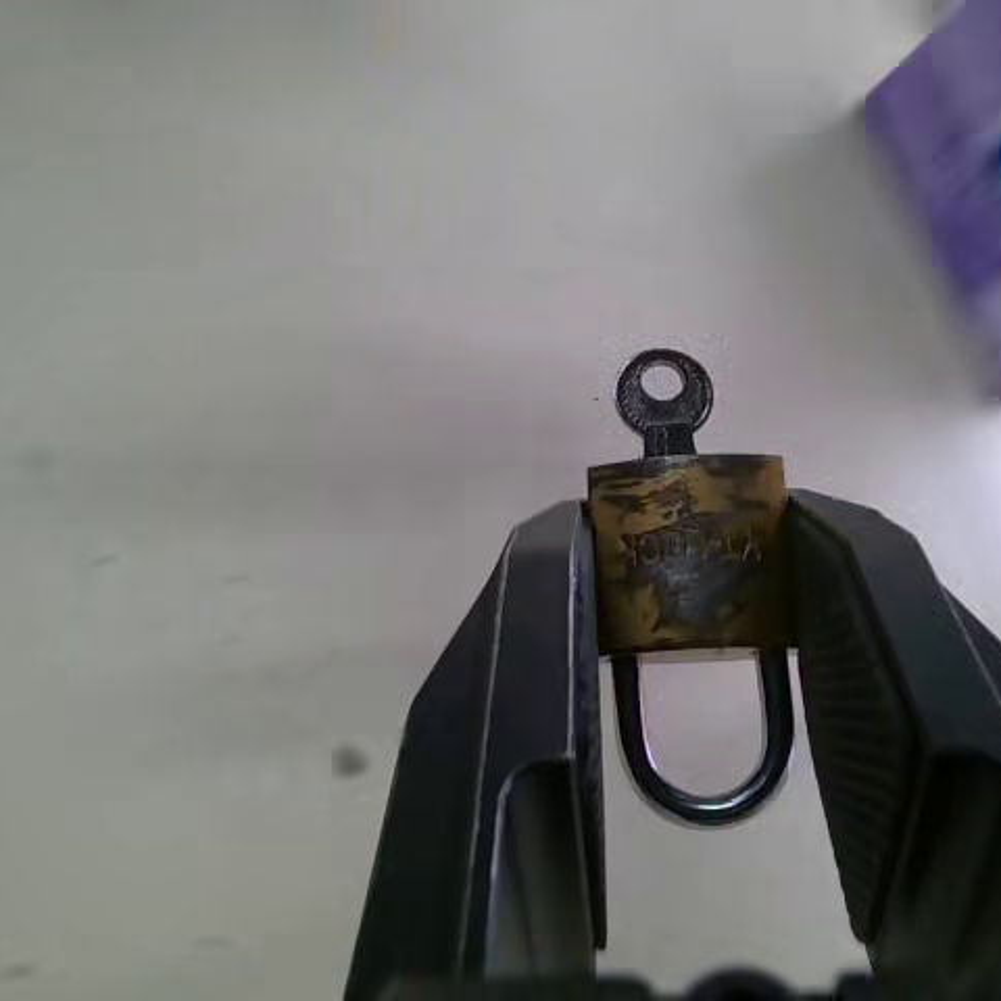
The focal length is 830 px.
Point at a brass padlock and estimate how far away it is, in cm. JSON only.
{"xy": [687, 551], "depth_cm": 9.3}
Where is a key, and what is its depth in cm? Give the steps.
Location: (662, 399)
Opposite edges: (616, 402), (712, 402)
Apparent size = 712 − 616 = 96 px
True size ≈ 1.2 cm
Distance from the camera = focal length × true size ÷ apparent size = 830 × 1.2 ÷ 96 = 10.4 cm
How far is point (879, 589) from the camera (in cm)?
7.2
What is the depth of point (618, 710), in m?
0.094
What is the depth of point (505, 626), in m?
0.072
